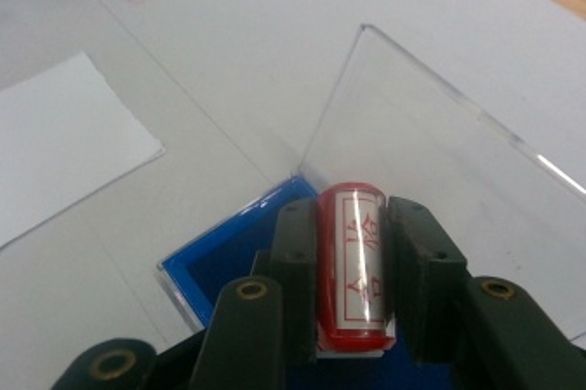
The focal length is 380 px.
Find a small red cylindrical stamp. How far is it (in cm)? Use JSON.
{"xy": [355, 321], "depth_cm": 8.5}
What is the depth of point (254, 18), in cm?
28.9
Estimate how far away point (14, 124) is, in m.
0.228
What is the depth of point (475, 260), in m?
0.203
